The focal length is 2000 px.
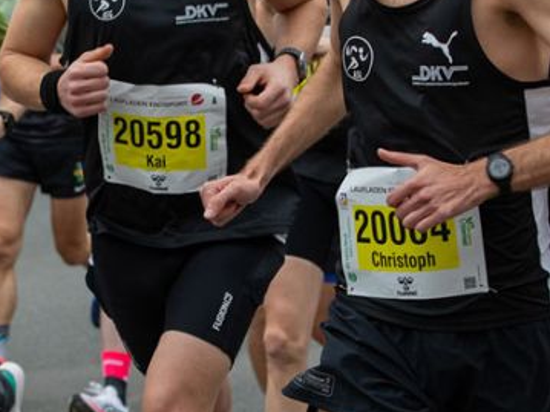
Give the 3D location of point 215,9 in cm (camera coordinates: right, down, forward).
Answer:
(-15, -50, 511)

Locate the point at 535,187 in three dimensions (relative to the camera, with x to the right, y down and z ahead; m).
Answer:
(0.50, -0.04, 3.89)

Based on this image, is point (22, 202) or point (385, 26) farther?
point (22, 202)

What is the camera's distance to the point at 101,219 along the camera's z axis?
5.26m

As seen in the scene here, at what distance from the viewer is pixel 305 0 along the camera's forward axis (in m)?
5.47

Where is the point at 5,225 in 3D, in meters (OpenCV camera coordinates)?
(-1.15, 0.09, 8.46)

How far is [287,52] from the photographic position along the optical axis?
529 cm

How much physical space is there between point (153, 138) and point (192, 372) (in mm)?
614

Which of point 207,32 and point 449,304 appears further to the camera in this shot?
point 207,32

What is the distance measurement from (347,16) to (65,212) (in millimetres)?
5063

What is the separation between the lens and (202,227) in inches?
203

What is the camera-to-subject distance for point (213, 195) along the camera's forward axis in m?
4.48

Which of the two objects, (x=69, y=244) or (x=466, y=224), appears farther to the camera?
(x=69, y=244)

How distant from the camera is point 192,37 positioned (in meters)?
5.09

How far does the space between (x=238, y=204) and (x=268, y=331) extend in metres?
1.80

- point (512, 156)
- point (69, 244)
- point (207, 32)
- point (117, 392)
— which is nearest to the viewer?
point (512, 156)

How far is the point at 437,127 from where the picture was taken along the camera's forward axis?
403 centimetres

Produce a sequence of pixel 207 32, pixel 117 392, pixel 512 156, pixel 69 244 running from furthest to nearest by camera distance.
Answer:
pixel 69 244 → pixel 117 392 → pixel 207 32 → pixel 512 156

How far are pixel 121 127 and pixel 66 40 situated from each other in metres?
0.30

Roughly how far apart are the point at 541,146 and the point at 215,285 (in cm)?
141

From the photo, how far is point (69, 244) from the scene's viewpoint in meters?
9.31

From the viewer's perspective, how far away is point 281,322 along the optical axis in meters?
6.27

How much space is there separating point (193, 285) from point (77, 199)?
4019 millimetres
